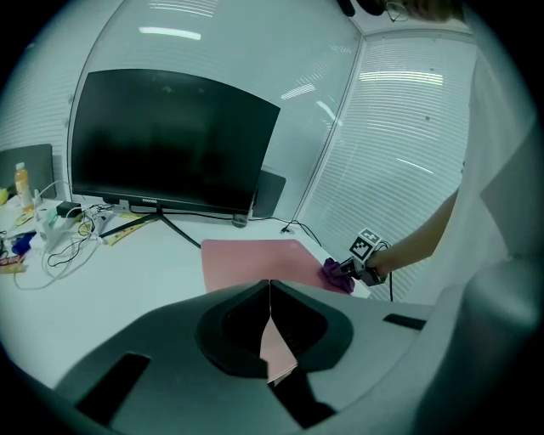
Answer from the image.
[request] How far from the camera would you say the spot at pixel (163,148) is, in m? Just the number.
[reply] 0.248
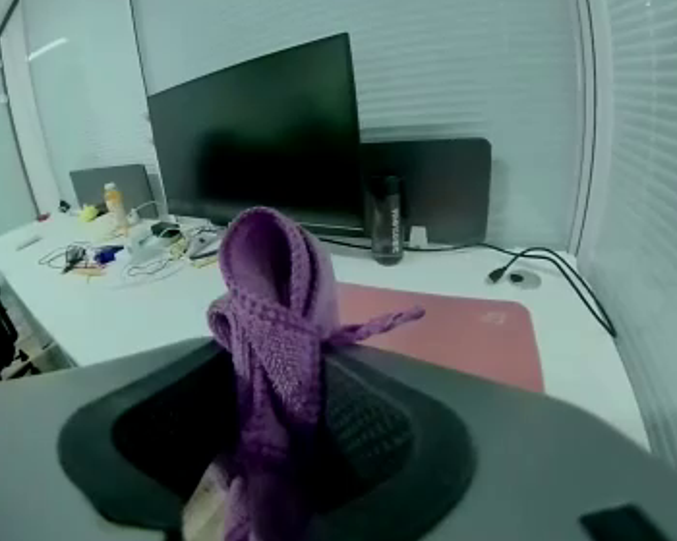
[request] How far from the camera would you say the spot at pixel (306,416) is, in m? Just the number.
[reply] 0.093
